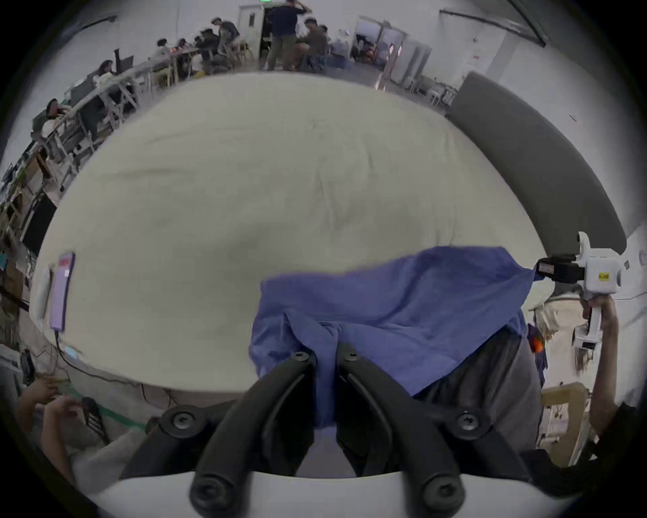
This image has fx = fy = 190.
The surface at column 284, row 175 appears at a camera distance of 12.8 in.
The camera is separated from the surface at column 345, row 116 by 20.6 in.
Ranking the surface at column 322, row 238 and the surface at column 262, row 108 by depth, the farther comes out as the surface at column 262, row 108.
The difference in camera distance, the surface at column 301, row 138 minus the surface at column 415, row 216, is 2.1 in.
The segment joining the surface at column 301, row 138 and the surface at column 345, row 116 has a length of 10.0 in.
